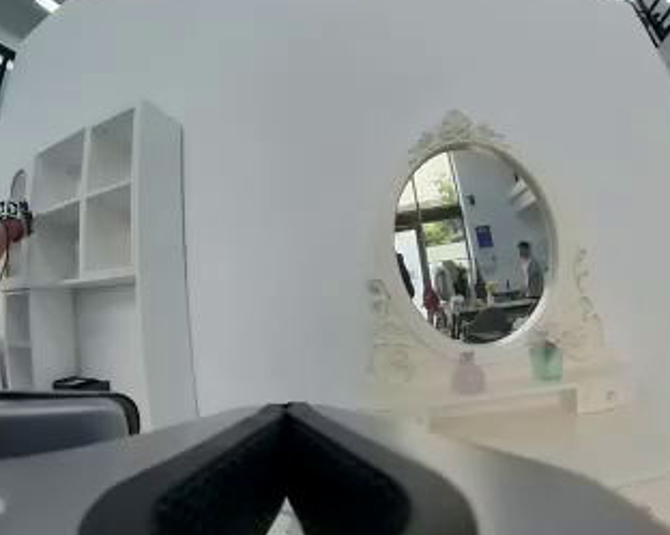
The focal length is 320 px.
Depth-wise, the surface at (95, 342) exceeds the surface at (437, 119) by 26.3 centimeters.
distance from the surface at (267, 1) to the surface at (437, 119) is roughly 91.8 centimeters
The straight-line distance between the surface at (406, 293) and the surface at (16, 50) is 391.5 centimeters.
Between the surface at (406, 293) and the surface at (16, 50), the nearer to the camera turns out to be the surface at (406, 293).
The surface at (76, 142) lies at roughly 103.8 centimeters from the camera.
